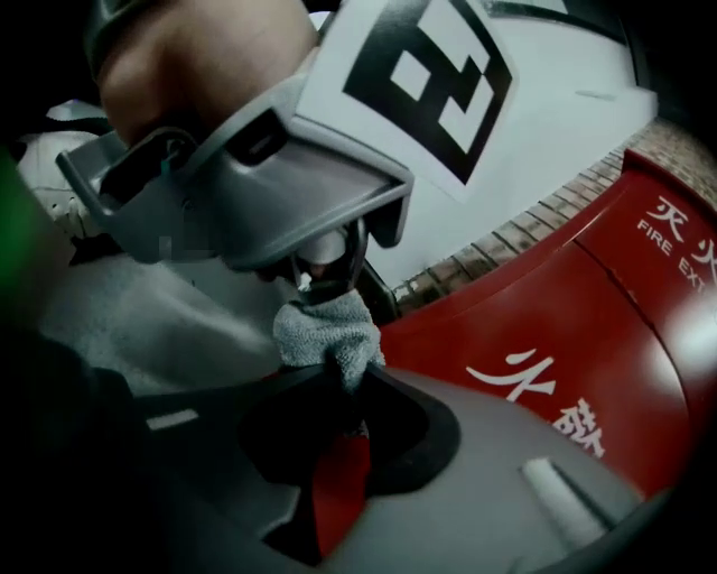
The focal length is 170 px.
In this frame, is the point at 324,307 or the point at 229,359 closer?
the point at 324,307

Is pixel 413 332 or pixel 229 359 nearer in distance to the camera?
pixel 413 332

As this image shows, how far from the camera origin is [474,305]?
0.343 ft

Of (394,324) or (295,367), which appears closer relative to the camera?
(295,367)

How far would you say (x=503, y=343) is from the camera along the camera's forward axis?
0.265 feet

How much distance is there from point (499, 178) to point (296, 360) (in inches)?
17.96

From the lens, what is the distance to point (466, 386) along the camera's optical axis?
0.08 m

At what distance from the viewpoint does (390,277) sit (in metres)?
0.39

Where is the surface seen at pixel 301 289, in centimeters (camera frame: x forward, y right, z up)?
(9.5, -3.1, -0.5)

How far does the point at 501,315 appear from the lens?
0.09 metres

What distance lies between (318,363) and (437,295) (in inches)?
12.48

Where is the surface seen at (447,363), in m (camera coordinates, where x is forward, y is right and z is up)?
(0.095, 0.059, -0.053)

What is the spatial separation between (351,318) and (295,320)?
31 millimetres

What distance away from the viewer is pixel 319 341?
0.09m

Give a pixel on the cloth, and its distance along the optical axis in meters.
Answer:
(328,333), 0.086 meters

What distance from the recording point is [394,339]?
0.12 meters

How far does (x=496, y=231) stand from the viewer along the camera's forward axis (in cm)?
32.4

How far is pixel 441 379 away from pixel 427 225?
0.30 metres
